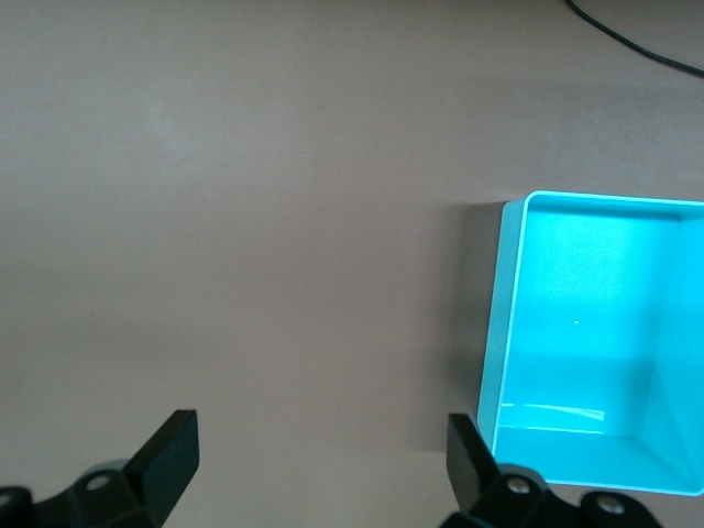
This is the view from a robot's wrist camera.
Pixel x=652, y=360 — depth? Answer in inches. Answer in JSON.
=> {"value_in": 21.5}
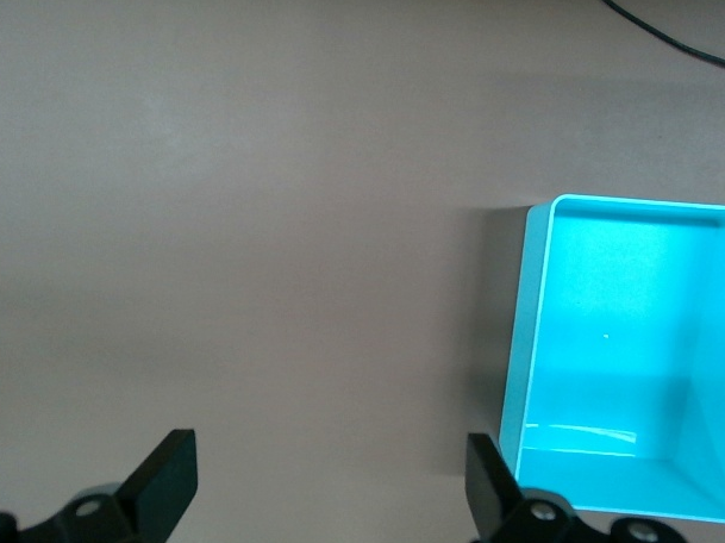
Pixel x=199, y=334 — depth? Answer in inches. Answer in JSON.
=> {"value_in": 22.2}
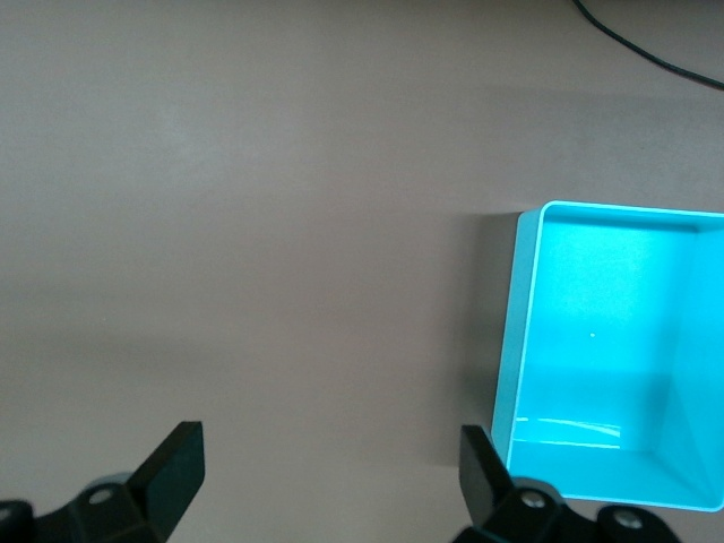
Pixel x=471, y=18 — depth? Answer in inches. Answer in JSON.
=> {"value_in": 19.9}
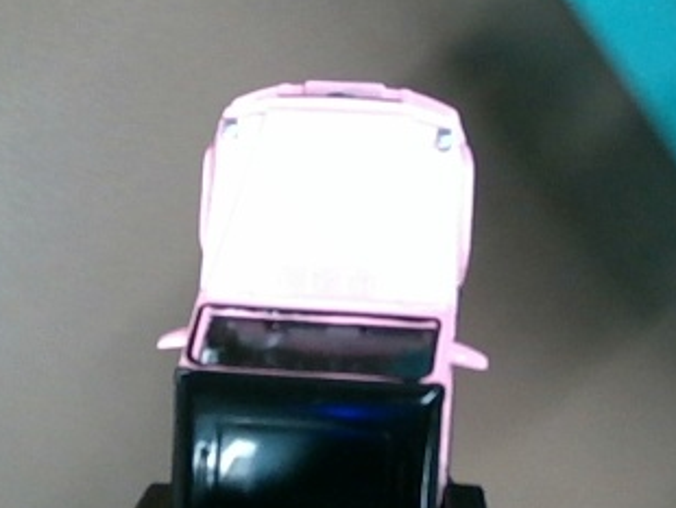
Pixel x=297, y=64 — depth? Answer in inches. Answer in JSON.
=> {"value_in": 10.8}
